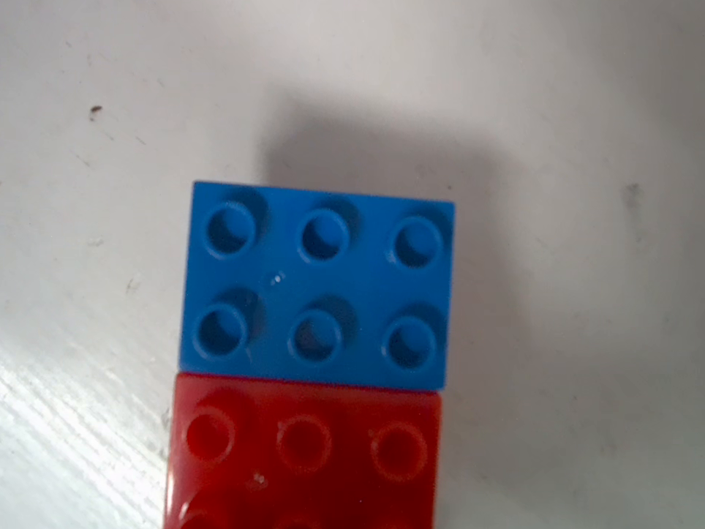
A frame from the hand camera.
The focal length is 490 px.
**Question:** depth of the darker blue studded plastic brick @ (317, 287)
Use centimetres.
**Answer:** From the lens, the darker blue studded plastic brick @ (317, 287) is about 7.7 cm away.

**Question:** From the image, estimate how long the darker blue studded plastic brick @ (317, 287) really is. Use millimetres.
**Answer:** The longest side of the darker blue studded plastic brick @ (317, 287) is approximately 42 mm.

